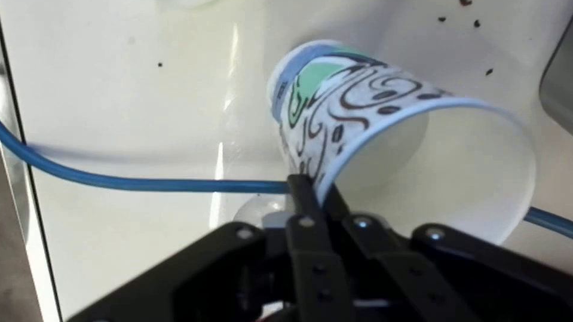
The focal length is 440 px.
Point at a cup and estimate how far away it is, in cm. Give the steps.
Pixel: (423, 154)
Edge pixels: (269, 98), (528, 203)
Size in the image = sqrt((528 - 269)**2 + (203 - 98)**2) = 279 px
Actual size ~ 12.3 cm
Depth = focal length * actual size / size in the image = 440 * 12.3 / 279 = 19.4 cm
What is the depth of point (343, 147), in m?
0.143
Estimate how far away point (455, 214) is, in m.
0.195
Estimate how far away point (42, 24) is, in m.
0.238
